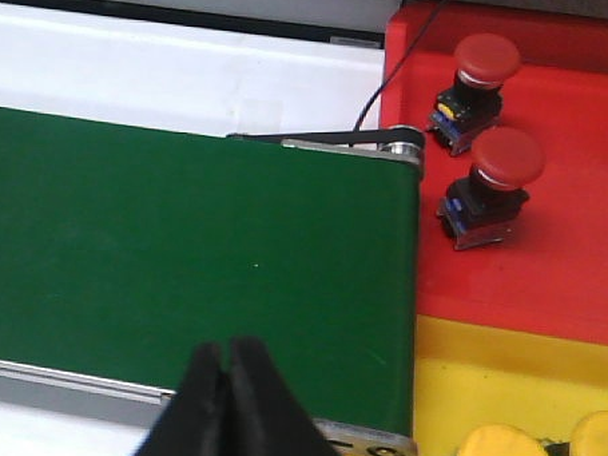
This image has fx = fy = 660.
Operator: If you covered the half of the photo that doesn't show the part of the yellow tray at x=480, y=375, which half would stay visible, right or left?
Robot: right
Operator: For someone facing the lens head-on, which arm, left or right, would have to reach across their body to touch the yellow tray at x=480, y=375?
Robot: right
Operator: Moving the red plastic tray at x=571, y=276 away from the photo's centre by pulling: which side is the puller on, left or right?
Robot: right
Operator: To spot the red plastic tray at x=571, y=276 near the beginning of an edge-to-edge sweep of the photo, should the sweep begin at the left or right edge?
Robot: right
